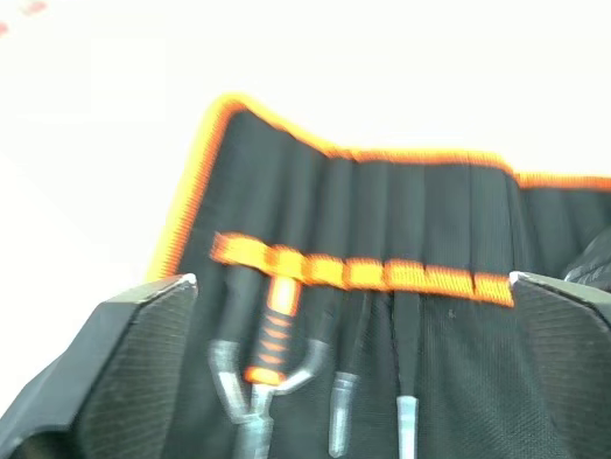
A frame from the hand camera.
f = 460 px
is the surface at 459,220 behind the surface at 590,283 depth-wise
True or false? True
how far past the surface at 174,390 is the surface at 559,186, depth-wise
I need it in centimeters. A rough figure will do. 11 cm
Which is further into the scene, the surface at 548,339 or the surface at 606,141? The surface at 606,141
What's the distance from my viewpoint to the surface at 238,164 (centimeters)? A rough figure will do. 21 cm
need distance the surface at 590,283 to the surface at 174,390
I need it in centimeters. A rough figure will do. 15 cm
What is the distance between the surface at 606,141 and the surface at 459,220, measured point to point (centimeters)? A rough figure will do. 10 cm
How far are the surface at 548,339 and the surface at 238,164 from each other (centimeters)? A rough figure will do. 15 cm
